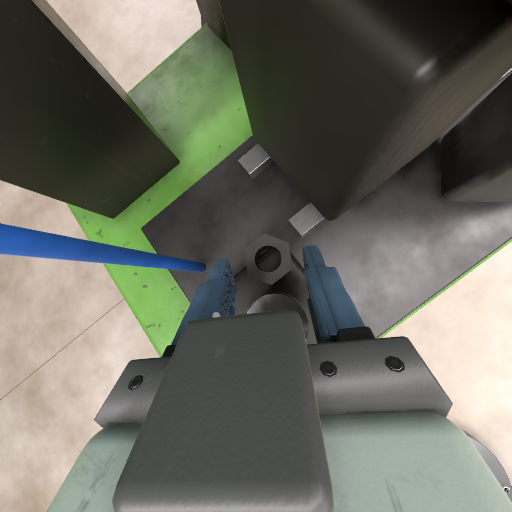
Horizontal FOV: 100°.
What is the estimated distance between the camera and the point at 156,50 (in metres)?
1.49

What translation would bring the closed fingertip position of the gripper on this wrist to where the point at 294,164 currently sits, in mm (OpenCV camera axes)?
(28, -96, 46)

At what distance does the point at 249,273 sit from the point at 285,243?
0.131ft

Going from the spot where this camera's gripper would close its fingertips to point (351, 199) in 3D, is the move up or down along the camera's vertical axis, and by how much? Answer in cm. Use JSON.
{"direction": "up", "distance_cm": 5.5}

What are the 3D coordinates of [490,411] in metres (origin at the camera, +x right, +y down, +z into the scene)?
(1.072, 0.711, 0.979)

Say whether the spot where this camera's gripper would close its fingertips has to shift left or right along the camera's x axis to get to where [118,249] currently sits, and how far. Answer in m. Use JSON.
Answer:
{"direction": "left", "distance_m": 0.095}

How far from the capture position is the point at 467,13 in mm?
66

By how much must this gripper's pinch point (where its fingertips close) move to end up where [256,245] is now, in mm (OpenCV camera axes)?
(-8, -18, 18)

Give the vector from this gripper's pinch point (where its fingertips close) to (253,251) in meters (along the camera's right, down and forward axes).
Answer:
(-0.011, -0.013, 0.018)

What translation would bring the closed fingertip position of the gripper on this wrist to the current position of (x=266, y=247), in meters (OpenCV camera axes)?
(0.000, -0.016, 0.026)

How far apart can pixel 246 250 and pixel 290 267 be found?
3.8 cm

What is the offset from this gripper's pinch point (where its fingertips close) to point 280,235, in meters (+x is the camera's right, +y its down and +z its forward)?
(0.022, -0.034, 0.107)

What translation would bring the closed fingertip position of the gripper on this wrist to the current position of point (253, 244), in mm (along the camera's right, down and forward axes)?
(-11, -18, 18)

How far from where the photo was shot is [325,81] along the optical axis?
10.2cm

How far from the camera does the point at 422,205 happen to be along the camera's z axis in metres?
0.24

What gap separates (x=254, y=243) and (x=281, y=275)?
0.03 m

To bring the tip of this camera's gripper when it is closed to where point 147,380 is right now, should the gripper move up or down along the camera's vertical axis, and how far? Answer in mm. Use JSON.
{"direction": "down", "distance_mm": 31}

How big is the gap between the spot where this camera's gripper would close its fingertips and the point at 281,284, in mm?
38

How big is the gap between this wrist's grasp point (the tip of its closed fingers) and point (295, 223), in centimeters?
10.8

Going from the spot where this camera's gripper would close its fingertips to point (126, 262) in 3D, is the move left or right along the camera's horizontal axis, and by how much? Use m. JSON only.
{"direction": "left", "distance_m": 0.095}
